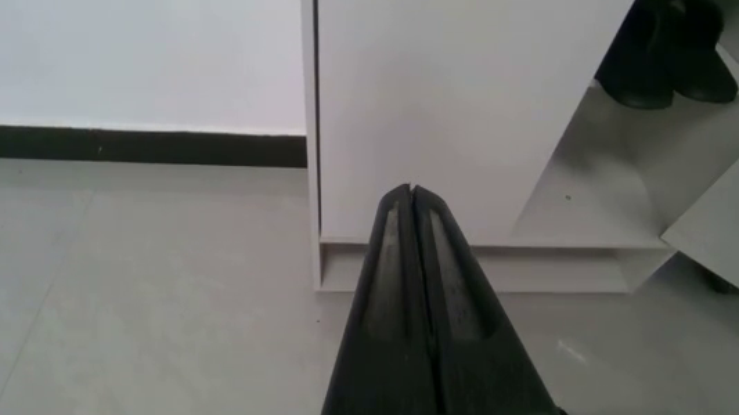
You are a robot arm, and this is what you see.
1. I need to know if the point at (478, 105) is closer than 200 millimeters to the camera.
no
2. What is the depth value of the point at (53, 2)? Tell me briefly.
653 millimeters.
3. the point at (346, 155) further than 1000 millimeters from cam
no
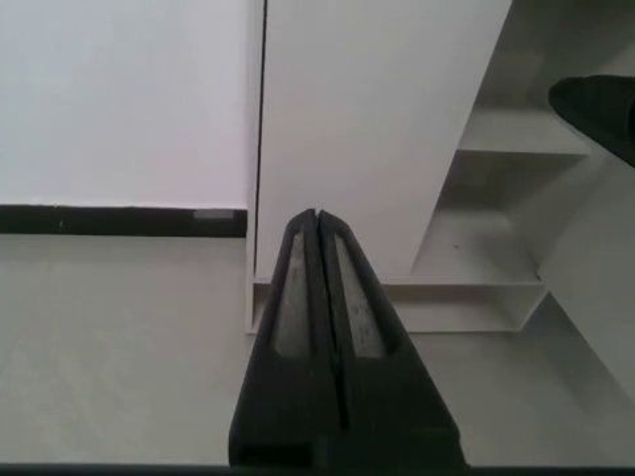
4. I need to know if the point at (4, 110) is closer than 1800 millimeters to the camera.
yes
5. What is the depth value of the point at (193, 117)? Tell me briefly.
814 millimeters.
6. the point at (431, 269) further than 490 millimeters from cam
yes
